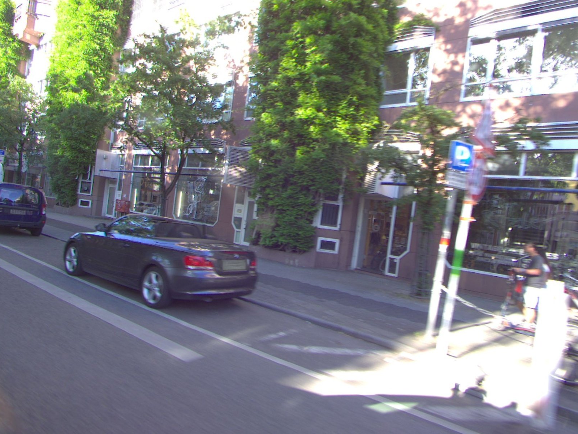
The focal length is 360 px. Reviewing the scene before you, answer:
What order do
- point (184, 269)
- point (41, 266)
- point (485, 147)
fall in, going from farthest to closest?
point (41, 266) > point (184, 269) > point (485, 147)

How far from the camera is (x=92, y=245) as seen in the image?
6.63m

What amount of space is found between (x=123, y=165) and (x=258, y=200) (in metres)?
15.0

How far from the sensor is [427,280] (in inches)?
357

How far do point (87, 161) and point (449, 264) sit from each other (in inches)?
930

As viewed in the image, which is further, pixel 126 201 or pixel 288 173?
pixel 126 201

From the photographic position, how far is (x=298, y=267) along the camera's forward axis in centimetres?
1227

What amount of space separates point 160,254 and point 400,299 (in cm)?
609

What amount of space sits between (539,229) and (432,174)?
3837 mm

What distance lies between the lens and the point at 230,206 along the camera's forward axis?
1775 cm

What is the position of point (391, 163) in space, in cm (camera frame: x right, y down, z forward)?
(265, -133, 913)

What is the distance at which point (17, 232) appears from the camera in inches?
519

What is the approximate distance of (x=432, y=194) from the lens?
28.3ft

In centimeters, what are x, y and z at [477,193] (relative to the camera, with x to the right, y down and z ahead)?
(227, -27, 420)

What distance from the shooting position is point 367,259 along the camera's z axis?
13779 millimetres

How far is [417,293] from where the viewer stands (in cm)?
909

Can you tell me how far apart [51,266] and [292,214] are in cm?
716

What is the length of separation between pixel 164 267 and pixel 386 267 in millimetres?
8829

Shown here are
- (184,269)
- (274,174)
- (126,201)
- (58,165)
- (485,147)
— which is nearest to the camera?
(485,147)

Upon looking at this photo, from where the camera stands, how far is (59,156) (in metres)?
24.9

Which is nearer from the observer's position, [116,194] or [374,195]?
[374,195]

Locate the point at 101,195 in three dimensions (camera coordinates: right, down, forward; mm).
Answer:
(-12972, -1423, 25539)
